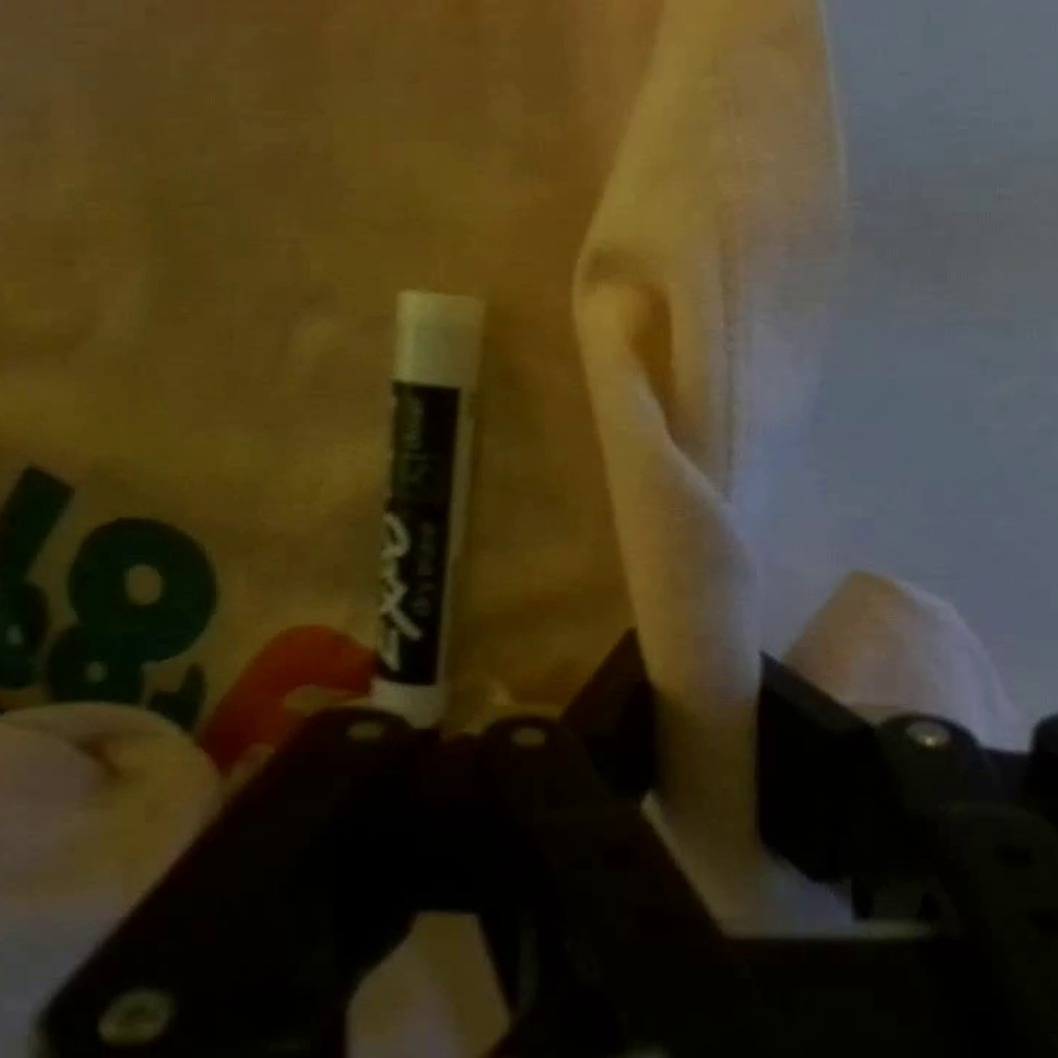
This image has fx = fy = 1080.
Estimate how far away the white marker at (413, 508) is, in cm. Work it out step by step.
Actual span ≈ 1.6 cm
Endpoints: (386, 507), (462, 512)
Span in the image = √((462 - 386)² + (512 - 507)²) = 76 px
Distance = focal length × actual span / span in the image = 1080 × 1.6 / 76 = 22.7 cm
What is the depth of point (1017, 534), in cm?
24.5
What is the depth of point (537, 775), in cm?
11.5
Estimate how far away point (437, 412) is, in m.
0.22
